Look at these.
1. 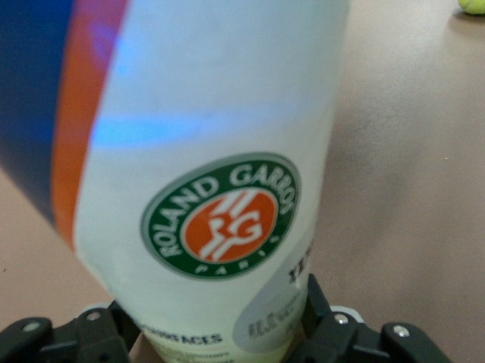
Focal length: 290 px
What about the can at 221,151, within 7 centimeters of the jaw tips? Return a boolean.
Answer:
false
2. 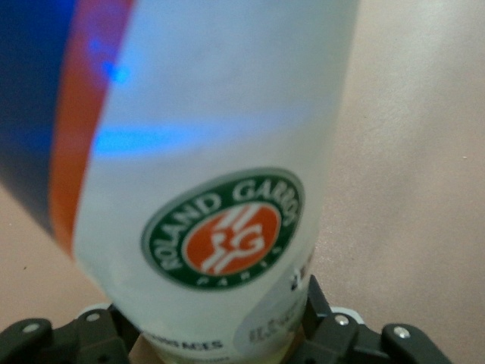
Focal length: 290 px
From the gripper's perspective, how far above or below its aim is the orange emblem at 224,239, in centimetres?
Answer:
up 5.7
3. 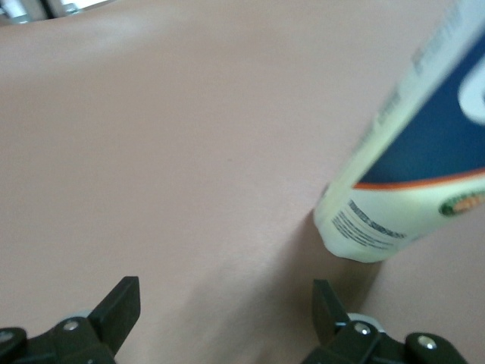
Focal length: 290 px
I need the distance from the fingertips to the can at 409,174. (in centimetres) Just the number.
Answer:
11.4
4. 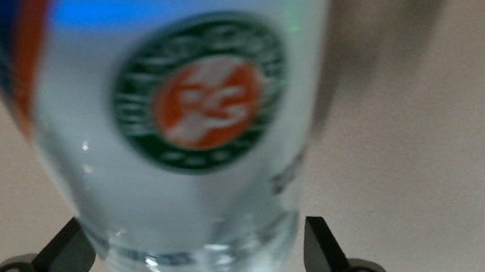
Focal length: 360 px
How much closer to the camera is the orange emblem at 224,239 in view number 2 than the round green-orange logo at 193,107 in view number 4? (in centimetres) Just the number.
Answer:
3.7
